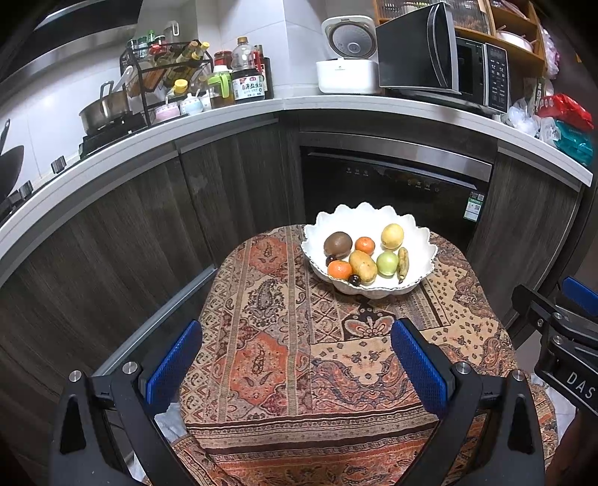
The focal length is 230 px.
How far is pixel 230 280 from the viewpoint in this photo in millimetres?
488

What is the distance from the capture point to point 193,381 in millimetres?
305

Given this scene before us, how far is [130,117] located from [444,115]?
829mm

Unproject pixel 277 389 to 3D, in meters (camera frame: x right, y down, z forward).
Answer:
(-0.027, 0.200, 0.296)

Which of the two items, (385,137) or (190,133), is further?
(385,137)

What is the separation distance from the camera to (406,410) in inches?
9.49

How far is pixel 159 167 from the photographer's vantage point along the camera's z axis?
38.9 centimetres

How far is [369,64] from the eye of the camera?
58.6 centimetres

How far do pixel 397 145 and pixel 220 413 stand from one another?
0.70 m

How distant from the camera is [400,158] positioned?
1.795ft

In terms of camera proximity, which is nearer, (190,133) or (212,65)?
(190,133)

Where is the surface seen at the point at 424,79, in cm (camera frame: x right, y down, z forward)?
(31.3, -42.8, 37.3)

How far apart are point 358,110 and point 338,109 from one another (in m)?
0.06

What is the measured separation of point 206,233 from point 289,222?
39.3 centimetres

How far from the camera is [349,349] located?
34.1 cm

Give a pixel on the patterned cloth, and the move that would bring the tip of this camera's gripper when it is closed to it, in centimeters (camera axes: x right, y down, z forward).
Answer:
(261, 336), offset (-5.9, 10.6, 24.3)

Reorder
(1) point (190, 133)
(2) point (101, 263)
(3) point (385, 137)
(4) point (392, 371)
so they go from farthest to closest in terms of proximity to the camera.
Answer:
(3) point (385, 137)
(1) point (190, 133)
(2) point (101, 263)
(4) point (392, 371)

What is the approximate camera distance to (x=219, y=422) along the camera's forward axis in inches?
9.98
